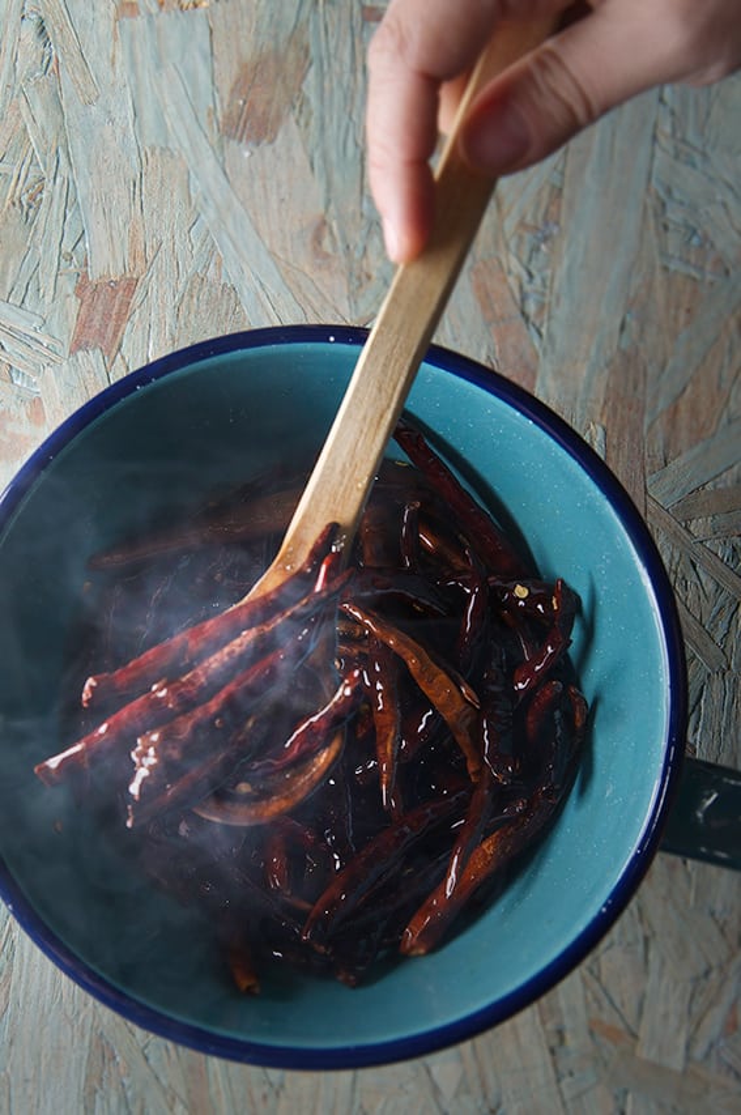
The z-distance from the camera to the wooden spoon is forty centimetres.
